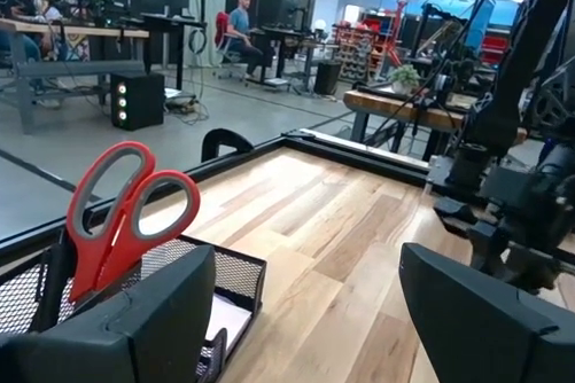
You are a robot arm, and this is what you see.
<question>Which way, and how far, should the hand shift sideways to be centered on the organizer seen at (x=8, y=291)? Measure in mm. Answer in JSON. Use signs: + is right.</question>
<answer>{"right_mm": -166}</answer>
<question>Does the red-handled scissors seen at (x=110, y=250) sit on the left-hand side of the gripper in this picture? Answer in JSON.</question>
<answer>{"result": true}</answer>
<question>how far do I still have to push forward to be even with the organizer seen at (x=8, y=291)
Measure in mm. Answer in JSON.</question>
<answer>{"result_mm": 83}</answer>
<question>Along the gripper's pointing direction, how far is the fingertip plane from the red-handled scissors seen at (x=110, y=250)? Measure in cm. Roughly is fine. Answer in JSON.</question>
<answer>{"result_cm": 10}</answer>
